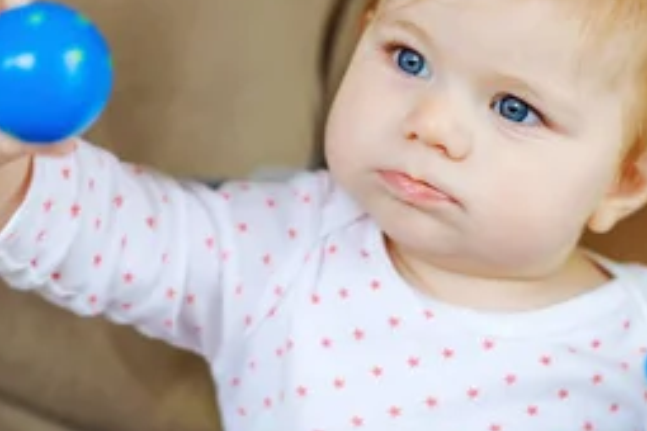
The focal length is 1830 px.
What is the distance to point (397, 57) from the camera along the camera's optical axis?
36.3 inches

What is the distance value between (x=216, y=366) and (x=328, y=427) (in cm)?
10

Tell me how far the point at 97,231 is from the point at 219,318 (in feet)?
0.30

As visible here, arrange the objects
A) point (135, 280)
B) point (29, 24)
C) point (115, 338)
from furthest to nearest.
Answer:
1. point (115, 338)
2. point (135, 280)
3. point (29, 24)

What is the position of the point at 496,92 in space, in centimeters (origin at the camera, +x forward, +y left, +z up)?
(89, -8, 6)

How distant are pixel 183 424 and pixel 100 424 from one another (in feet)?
0.18

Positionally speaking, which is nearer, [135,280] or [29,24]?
[29,24]

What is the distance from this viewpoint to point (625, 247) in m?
2.48

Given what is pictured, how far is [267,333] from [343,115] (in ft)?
0.40

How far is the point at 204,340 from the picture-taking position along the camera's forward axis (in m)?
1.00

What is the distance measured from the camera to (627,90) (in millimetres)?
901

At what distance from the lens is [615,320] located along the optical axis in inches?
37.2

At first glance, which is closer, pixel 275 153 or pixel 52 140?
pixel 52 140

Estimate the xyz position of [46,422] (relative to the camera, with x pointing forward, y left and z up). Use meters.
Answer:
(1.15, 0.17, -0.13)

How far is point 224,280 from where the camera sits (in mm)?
965

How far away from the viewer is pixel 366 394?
92 cm

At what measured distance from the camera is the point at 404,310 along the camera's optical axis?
94 cm

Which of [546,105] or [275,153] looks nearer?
[546,105]

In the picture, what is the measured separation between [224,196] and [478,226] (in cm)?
16

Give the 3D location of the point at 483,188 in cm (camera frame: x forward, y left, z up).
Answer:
(89, -8, 1)

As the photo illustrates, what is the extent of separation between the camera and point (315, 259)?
966 mm

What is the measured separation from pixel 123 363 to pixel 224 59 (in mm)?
201

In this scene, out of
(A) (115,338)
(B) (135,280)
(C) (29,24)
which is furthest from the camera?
(A) (115,338)
